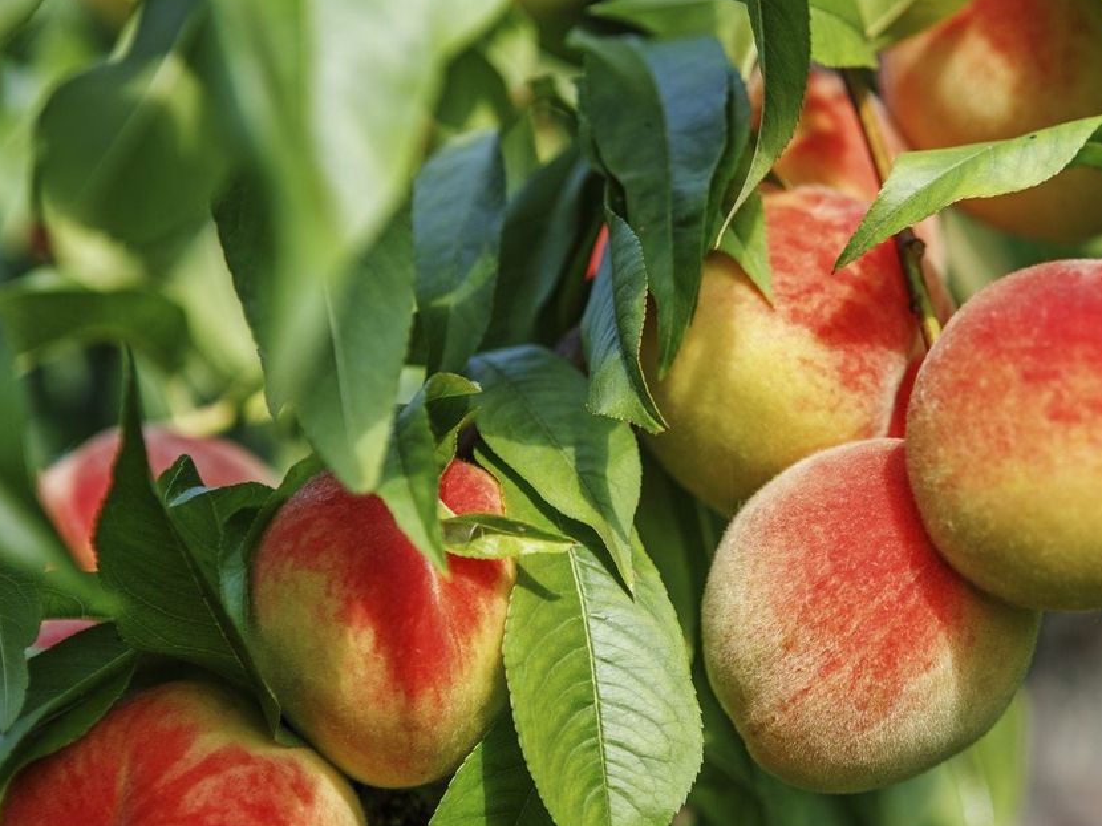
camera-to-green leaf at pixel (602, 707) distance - 442 millimeters
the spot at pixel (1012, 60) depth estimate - 527 millimeters
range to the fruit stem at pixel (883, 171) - 523 millimeters
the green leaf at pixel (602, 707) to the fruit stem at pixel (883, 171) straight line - 143 millimeters
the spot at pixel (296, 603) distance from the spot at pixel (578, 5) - 241 millimeters
